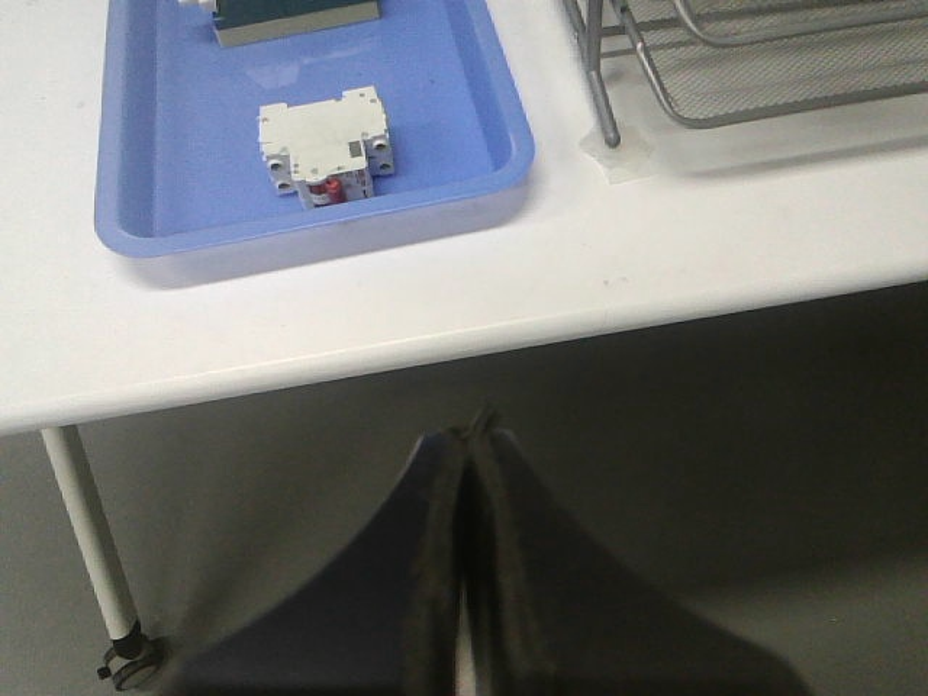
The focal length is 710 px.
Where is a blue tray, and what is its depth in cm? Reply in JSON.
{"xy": [181, 177], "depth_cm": 46.1}
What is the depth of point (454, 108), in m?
0.481
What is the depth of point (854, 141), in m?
0.451
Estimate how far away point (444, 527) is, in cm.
8.9
